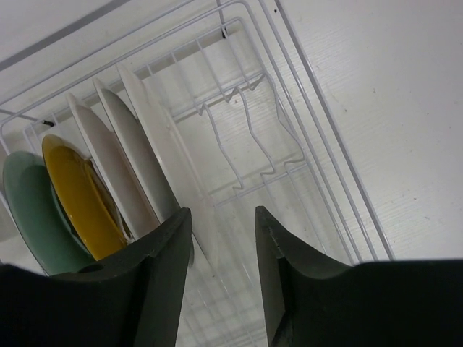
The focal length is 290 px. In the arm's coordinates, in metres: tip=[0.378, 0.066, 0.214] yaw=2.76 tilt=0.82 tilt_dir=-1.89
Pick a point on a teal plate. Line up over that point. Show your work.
Teal plate: pixel (44, 229)
Where the gripper would land: (239, 183)
Gap right in the image ≈ -0.137 m
Gap up in the image ≈ -0.022 m
Image right, in the arm's axes = (cos(yaw), sin(yaw)) = (cos(2.76), sin(2.76)) = (-0.928, 0.372)
Image up, in the arm's axes = (-sin(yaw), cos(yaw)) = (-0.372, -0.928)
Move = gap right × image right + gap up × image up = -0.137 × (-0.928, 0.372) + (-0.022) × (-0.372, -0.928) = (0.135, -0.031) m
New position = tip + move = (0.378, 0.066) + (0.135, -0.031) = (0.513, 0.035) m
Distance to move = √(0.135² + (-0.031)²) = 0.139 m
Already lined up (within 0.02 m)? 0.139 ≥ 0.02, so no
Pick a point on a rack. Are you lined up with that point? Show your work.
Rack: pixel (301, 173)
Where the gripper would land: (239, 183)
Gap right in the image ≈ 0.070 m
Gap up in the image ≈ 0.011 m
Image right, in the arm's axes = (cos(yaw), sin(yaw)) = (cos(2.76), sin(2.76)) = (-0.928, 0.372)
Image up, in the arm's axes = (-sin(yaw), cos(yaw)) = (-0.372, -0.928)
Move = gap right × image right + gap up × image up = 0.070 × (-0.928, 0.372) + 0.011 × (-0.372, -0.928) = (-0.069, 0.016) m
New position = tip + move = (0.378, 0.066) + (-0.069, 0.016) = (0.309, 0.082) m
Distance to move = √((-0.069)² + 0.016²) = 0.071 m
Lined up (within 0.02 m)? 0.071 ≥ 0.02, so no
